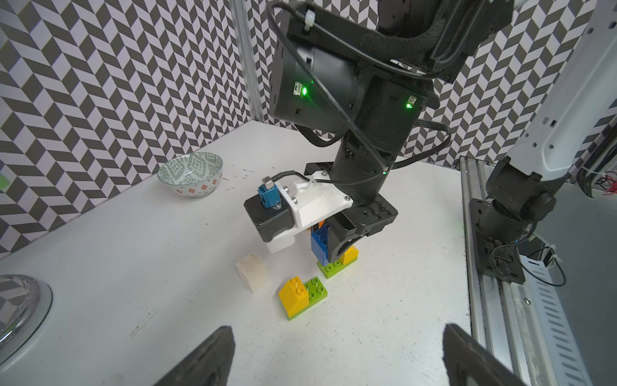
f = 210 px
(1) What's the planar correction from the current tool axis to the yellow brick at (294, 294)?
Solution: 40 mm to the left and 136 mm down
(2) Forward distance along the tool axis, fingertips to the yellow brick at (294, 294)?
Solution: 140 mm
